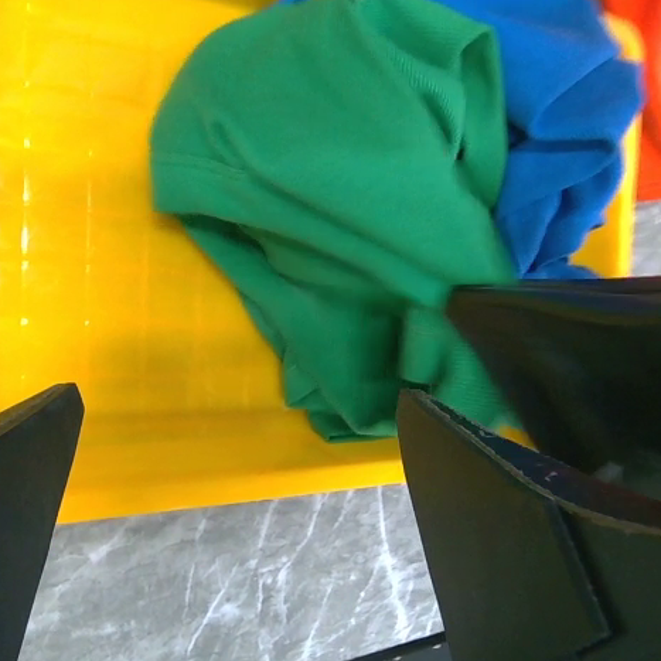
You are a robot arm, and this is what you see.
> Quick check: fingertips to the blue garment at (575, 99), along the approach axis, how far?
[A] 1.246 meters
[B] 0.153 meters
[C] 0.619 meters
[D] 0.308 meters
B
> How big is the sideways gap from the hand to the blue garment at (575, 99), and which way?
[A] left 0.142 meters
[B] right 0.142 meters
B
